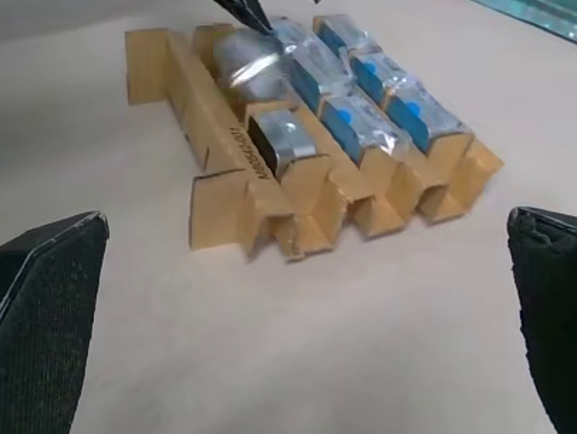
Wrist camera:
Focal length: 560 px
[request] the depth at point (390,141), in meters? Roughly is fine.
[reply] The depth is 0.29 metres.
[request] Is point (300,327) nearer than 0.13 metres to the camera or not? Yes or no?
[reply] No
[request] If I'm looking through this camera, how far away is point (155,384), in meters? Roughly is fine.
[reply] 0.22 metres from the camera.
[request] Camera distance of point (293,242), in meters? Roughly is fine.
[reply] About 0.28 metres from the camera.
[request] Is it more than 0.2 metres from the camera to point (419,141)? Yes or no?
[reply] Yes
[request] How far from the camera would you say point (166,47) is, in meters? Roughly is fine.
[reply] Somewhere near 0.34 metres.
